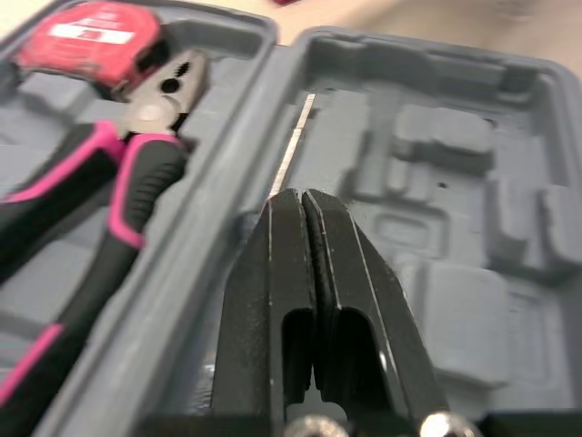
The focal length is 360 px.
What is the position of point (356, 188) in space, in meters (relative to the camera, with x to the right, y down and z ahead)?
(0.022, -0.010, 0.123)

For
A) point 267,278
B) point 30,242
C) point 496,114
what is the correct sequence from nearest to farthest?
point 267,278
point 30,242
point 496,114

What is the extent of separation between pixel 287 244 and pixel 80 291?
0.070m

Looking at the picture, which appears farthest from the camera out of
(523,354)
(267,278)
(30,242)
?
(30,242)

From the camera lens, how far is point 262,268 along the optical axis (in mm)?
66

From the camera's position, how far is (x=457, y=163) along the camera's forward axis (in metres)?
0.125

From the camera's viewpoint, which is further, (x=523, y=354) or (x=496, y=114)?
(x=496, y=114)

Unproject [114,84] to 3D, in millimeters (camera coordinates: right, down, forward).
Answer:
(-74, -56, 148)

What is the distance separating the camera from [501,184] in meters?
0.119

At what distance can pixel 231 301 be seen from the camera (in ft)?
0.199

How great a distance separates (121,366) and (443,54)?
6.60 inches

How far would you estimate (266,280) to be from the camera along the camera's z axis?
0.206 ft

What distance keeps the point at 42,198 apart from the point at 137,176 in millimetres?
31

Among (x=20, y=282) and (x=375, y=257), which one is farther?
(x=20, y=282)

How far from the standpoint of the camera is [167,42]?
0.172 metres

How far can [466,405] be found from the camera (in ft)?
0.283

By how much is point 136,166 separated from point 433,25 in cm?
17.6

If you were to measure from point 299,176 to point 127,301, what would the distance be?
0.065 meters

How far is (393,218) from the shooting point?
117mm

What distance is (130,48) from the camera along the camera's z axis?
0.158 m

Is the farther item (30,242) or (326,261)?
(30,242)

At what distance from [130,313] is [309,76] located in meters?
0.122

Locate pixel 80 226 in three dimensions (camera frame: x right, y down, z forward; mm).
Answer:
(-73, 3, 122)
